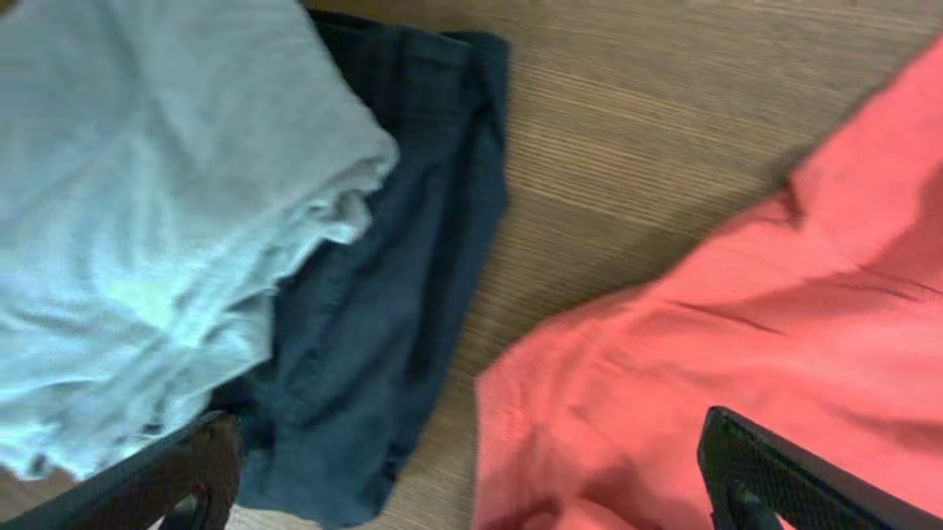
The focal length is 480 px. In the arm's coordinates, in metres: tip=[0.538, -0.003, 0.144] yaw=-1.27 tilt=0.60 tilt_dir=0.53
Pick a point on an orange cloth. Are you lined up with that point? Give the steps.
Orange cloth: pixel (784, 330)
Where the gripper would land if lowered straight down: (514, 373)
Gap right in the image ≈ 0.122 m
Gap up in the image ≈ 0.021 m
Image right, in the arm's axes = (cos(yaw), sin(yaw)) = (cos(-1.27), sin(-1.27)) = (0.296, -0.955)
Image up, in the arm's axes = (-sin(yaw), cos(yaw)) = (0.955, 0.296)
Move = gap right × image right + gap up × image up = 0.122 × (0.296, -0.955) + 0.021 × (0.955, 0.296) = (0.056, -0.110) m
Target = tip + move = (0.538, -0.003) + (0.056, -0.110) = (0.594, -0.113) m
Length of the move = √(0.056² + (-0.110)²) = 0.123 m
Lined up (within 0.02 m)? 0.123 ≥ 0.02, so no
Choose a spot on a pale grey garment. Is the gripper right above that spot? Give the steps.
Pale grey garment: pixel (198, 153)
Where the gripper would land if lowered straight down: (514, 373)
Gap right in the image ≈ -0.112 m
Gap up in the image ≈ 0.085 m
Image right, in the arm's axes = (cos(yaw), sin(yaw)) = (cos(-1.27), sin(-1.27)) = (0.296, -0.955)
Image up, in the arm's axes = (-sin(yaw), cos(yaw)) = (0.955, 0.296)
Move = gap right × image right + gap up × image up = -0.112 × (0.296, -0.955) + 0.085 × (0.955, 0.296) = (0.048, 0.132) m
Target = tip + move = (0.538, -0.003) + (0.048, 0.132) = (0.586, 0.129) m
Length of the move = √(0.048² + 0.132²) = 0.140 m
Lined up (within 0.02 m)? 0.140 ≥ 0.02, so no
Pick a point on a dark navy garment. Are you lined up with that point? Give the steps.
Dark navy garment: pixel (335, 404)
Where the gripper would land if lowered straight down: (514, 373)
Gap right in the image ≈ -0.075 m
Gap up in the image ≈ -0.012 m
Image right, in the arm's axes = (cos(yaw), sin(yaw)) = (cos(-1.27), sin(-1.27)) = (0.296, -0.955)
Image up, in the arm's axes = (-sin(yaw), cos(yaw)) = (0.955, 0.296)
Move = gap right × image right + gap up × image up = -0.075 × (0.296, -0.955) + (-0.012) × (0.955, 0.296) = (-0.034, 0.068) m
Target = tip + move = (0.538, -0.003) + (-0.034, 0.068) = (0.504, 0.065) m
Length of the move = √((-0.034)² + 0.068²) = 0.076 m
Lined up (within 0.02 m)? 0.076 ≥ 0.02, so no
